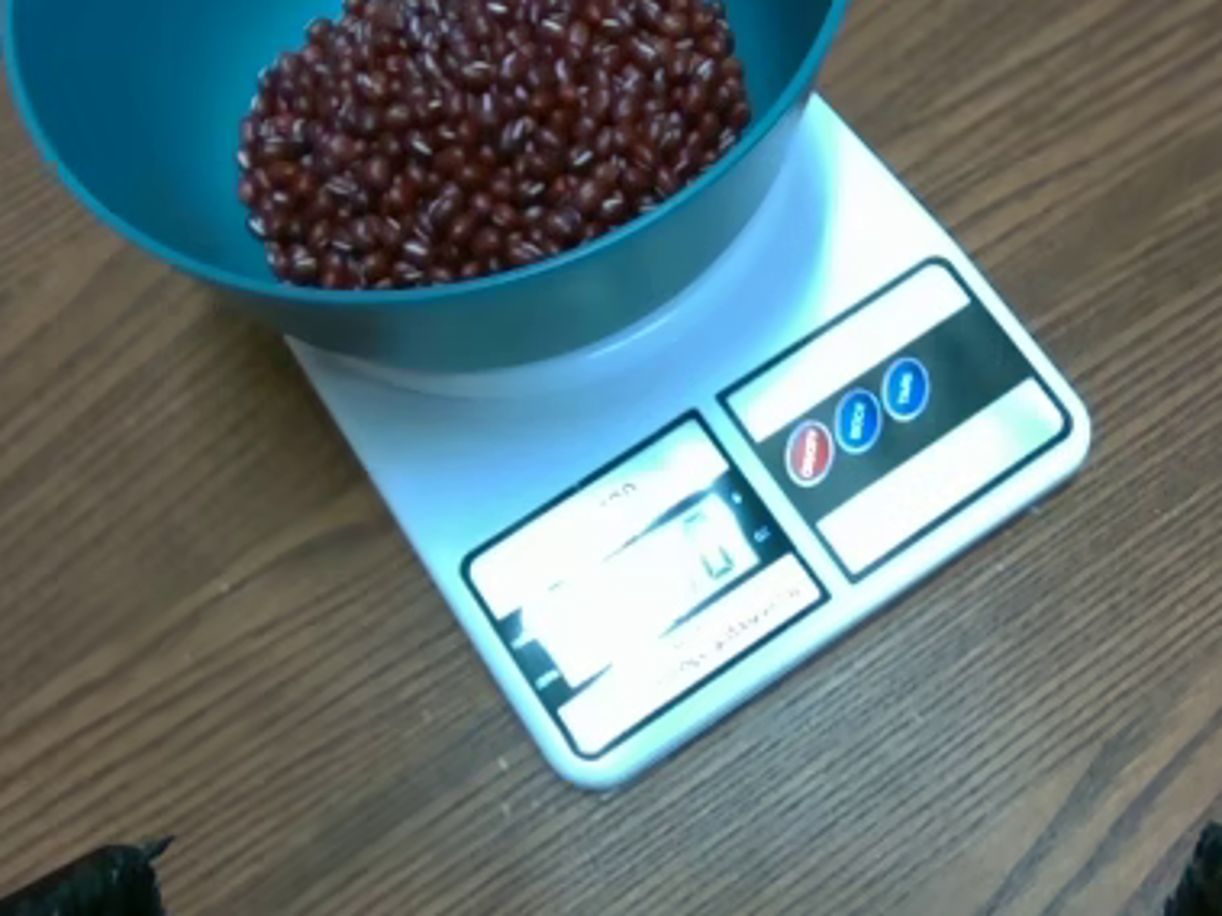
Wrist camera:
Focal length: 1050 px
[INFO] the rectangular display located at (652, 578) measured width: 6.7 cm
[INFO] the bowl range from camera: 23.4 cm
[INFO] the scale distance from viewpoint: 24.8 cm
